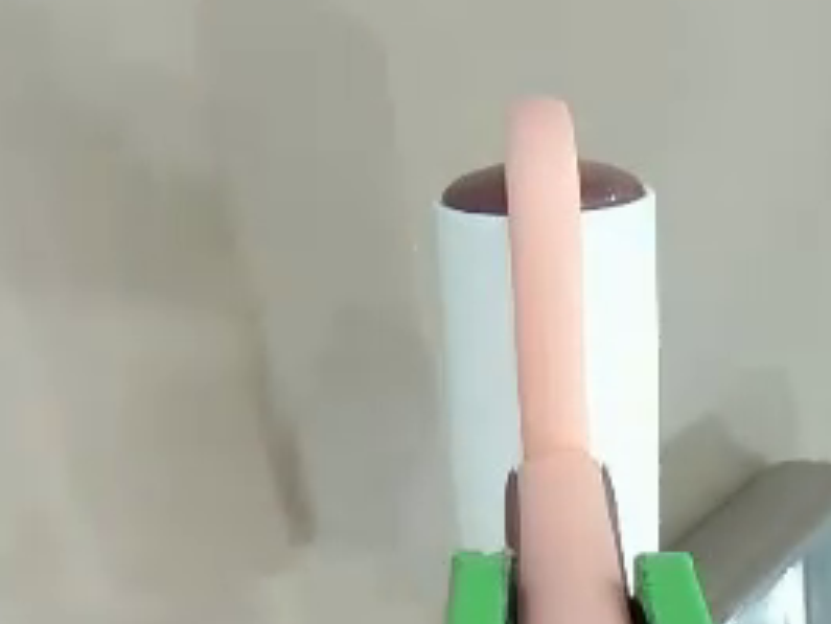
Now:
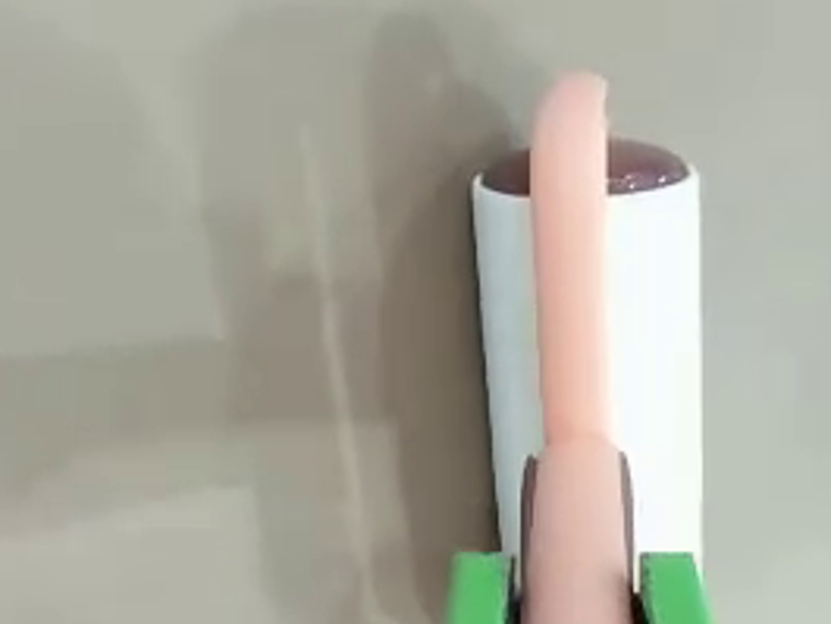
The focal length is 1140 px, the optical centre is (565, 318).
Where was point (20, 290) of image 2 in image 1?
out of view
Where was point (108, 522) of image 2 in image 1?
out of view
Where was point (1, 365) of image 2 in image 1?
out of view
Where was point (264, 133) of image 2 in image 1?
out of view
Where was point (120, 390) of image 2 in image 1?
out of view
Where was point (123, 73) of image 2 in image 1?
out of view
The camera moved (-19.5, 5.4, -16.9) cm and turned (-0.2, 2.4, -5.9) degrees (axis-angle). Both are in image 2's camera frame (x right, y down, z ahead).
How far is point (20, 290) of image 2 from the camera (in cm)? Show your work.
In image 1: out of view, so can't triangulate
Depth: about 15.3 cm
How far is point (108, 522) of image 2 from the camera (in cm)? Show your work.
In image 1: out of view, so can't triangulate
Depth: about 17.1 cm
